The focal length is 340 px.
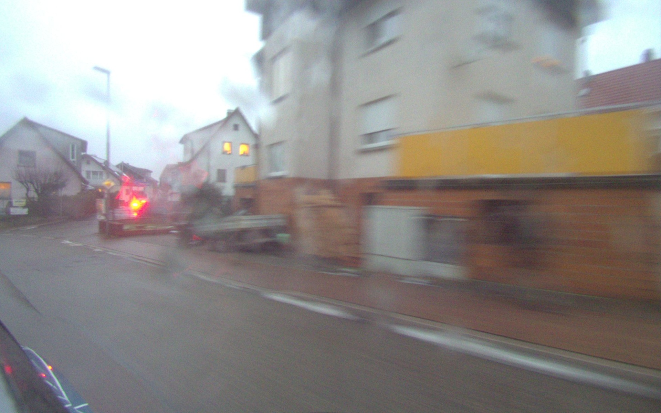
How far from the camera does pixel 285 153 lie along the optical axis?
11679mm

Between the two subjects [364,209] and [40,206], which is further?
[40,206]

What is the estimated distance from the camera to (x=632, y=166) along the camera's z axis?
4892 millimetres

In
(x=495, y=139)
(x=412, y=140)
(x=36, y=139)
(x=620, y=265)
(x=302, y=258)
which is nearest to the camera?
(x=620, y=265)

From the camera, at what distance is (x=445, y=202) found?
6.53 m

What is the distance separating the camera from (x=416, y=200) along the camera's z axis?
22.7ft

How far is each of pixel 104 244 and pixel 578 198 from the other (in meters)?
16.5

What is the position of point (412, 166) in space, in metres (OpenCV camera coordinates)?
(1.85, -0.81, 7.26)

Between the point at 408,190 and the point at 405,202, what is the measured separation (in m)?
0.24

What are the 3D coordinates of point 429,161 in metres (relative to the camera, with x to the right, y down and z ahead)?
(2.11, -0.86, 6.99)

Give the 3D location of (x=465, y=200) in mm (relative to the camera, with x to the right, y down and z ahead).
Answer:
(2575, -90, 6294)

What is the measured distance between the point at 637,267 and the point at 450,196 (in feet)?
9.21

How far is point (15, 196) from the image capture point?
29.3m

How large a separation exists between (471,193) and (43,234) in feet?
78.9

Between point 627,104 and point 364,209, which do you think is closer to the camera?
point 627,104

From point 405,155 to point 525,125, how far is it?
3430mm

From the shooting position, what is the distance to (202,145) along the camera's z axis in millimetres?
30026

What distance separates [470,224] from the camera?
621 centimetres

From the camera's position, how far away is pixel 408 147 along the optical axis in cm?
730

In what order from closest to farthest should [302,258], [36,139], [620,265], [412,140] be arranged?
[620,265] < [412,140] < [302,258] < [36,139]

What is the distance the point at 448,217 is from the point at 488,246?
823mm

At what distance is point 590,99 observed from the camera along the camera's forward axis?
202 inches

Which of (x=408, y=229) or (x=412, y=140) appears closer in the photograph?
(x=408, y=229)
